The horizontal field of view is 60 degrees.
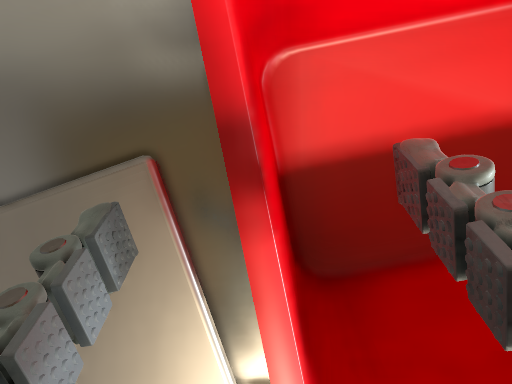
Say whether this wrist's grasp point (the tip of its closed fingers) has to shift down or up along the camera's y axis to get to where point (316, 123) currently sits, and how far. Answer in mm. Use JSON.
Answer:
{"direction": "up", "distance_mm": 54}

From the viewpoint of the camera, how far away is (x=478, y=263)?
0.313 ft

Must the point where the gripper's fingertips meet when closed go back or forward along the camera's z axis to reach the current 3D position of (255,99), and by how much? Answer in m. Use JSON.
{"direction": "forward", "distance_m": 0.056}

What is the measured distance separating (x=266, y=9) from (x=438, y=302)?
184mm

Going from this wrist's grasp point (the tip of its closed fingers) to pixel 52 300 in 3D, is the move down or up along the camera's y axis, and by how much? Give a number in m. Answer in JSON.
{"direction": "down", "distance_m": 0.022}

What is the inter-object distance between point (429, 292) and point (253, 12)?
7.25 inches

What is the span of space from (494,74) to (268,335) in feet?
0.863

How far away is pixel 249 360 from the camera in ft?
1.040

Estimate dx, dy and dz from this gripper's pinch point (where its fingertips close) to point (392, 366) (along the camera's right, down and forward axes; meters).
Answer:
(0.059, 0.069, 0.045)

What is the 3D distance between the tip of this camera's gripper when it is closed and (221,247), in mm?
169

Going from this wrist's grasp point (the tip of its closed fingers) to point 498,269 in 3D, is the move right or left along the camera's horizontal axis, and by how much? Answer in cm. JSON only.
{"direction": "right", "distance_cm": 4.6}

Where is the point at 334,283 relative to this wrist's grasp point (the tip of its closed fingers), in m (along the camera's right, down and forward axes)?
(0.053, 0.055, 0.154)

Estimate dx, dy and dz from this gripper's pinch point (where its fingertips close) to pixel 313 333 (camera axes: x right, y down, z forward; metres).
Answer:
(0.027, 0.061, 0.064)

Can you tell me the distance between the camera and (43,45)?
1.002ft

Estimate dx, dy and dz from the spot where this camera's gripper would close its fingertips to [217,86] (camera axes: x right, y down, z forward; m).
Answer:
(-0.013, -0.040, -0.009)

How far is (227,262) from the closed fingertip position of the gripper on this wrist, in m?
0.171

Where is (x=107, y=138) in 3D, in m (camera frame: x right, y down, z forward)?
(-0.103, -0.037, 0.309)

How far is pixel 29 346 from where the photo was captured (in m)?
0.099

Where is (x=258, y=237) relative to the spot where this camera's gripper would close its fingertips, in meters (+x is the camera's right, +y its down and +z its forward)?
(0.000, 0.007, -0.007)

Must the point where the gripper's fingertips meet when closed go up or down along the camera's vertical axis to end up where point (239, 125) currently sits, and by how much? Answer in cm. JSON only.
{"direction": "up", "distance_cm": 2.8}
